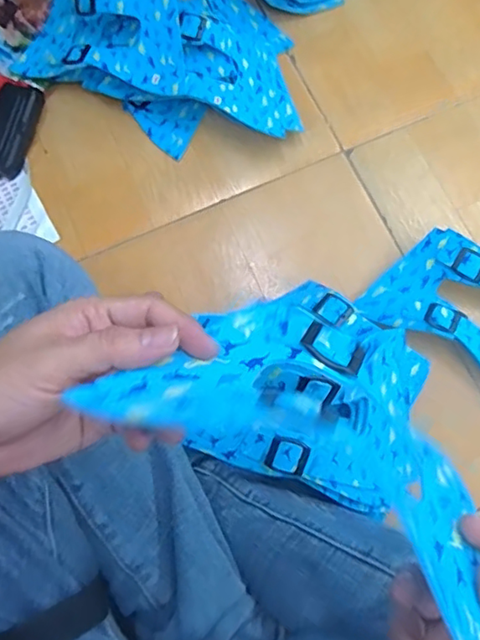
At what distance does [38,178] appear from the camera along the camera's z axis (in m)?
0.647

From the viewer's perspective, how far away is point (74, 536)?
426 mm

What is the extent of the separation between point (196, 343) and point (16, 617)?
0.754 ft

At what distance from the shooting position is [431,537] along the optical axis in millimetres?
239

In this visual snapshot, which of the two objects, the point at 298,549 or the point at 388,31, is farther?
the point at 388,31

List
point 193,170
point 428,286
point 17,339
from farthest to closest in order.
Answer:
point 193,170
point 428,286
point 17,339

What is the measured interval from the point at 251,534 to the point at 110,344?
0.911ft

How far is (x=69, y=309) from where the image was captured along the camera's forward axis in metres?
0.284

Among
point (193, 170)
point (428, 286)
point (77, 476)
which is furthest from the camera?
point (193, 170)

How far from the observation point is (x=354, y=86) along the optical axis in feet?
2.197

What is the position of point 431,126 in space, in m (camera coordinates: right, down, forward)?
(0.230, -0.232, 0.647)

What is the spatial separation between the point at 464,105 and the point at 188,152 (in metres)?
0.338

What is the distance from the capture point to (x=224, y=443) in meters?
0.485

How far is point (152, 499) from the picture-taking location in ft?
1.478

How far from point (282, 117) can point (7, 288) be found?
37.9 centimetres

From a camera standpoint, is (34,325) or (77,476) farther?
(77,476)

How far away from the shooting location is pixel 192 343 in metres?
0.278

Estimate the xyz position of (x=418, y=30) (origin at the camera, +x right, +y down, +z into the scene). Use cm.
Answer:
(22.9, -37.1, 68.2)

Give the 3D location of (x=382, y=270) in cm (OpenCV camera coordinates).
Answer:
(15.6, -5.4, 61.0)

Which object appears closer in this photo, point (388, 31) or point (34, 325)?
point (34, 325)

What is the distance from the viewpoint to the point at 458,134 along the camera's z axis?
64.2 cm

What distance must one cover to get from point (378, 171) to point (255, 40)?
225mm

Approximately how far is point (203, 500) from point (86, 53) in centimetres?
49.6
